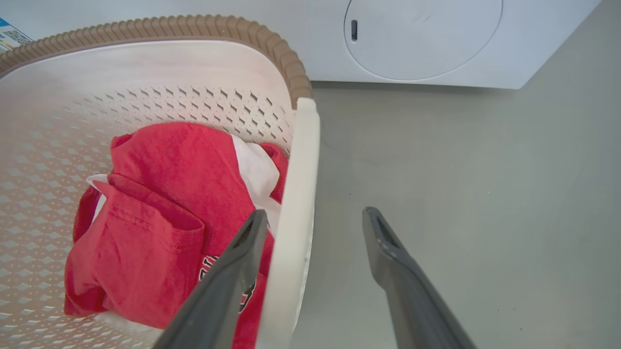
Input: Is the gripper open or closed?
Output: The gripper is open, with a clear gap between its two fingers.
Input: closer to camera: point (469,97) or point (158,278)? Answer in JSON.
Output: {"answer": "point (158,278)"}
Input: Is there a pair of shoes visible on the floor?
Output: No, there are no shoes visible on the floor.
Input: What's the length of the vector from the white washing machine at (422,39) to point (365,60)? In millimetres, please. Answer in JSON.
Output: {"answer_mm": 46}
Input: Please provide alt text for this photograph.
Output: A robot gripper is positioned over the rim of a light-coloured laundry basket containing a red and white garment, beside a white appliance on a grey floor.
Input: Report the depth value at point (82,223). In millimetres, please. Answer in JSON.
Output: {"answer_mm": 228}
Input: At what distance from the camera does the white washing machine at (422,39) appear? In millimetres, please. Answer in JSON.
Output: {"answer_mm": 171}
